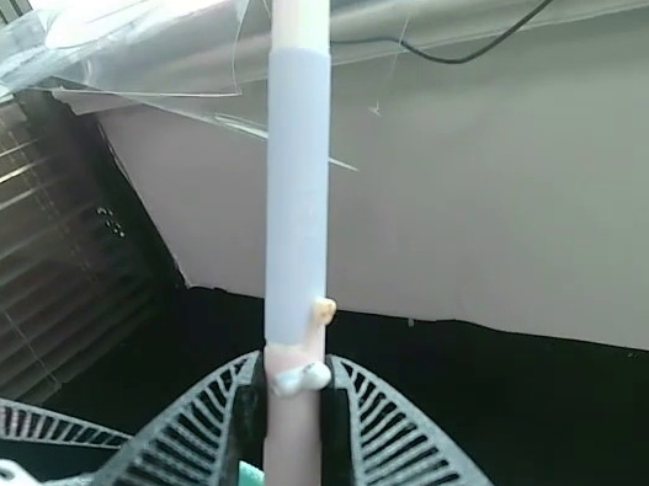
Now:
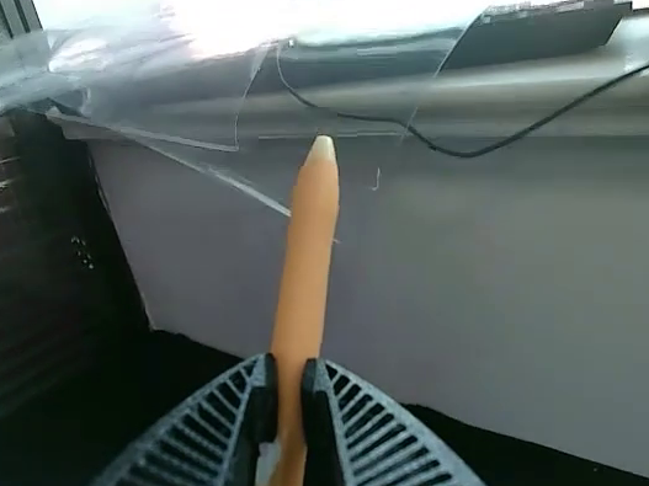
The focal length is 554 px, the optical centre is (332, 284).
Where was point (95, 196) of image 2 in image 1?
[112, 167]
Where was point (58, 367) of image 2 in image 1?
[109, 334]
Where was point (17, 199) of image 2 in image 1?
[41, 181]
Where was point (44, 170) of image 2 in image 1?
[60, 149]
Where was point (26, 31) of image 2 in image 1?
[19, 15]
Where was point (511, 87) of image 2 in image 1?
out of view
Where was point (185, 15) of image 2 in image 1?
out of view
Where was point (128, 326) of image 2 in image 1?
[166, 288]
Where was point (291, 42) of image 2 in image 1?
out of view
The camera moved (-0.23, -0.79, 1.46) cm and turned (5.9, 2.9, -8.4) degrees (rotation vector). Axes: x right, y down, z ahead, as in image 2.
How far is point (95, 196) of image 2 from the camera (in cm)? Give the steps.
Match in image 1: (112, 167)
Lens distortion: small
Without the rotation = (112, 167) rotated by (-5.9, -2.9, 8.4) degrees = (99, 191)
Parallax in y = 191 - 196 = -5 px, too small to triangulate
Depth: about 60.0 cm
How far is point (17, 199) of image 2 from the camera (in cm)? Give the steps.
Match in image 1: (41, 181)
Lens distortion: small
Without the rotation = (41, 181) rotated by (-5.9, -2.9, 8.4) degrees = (24, 193)
Parallax in x = 24 - 17 = 7 px, too small to triangulate
Depth: about 54.1 cm
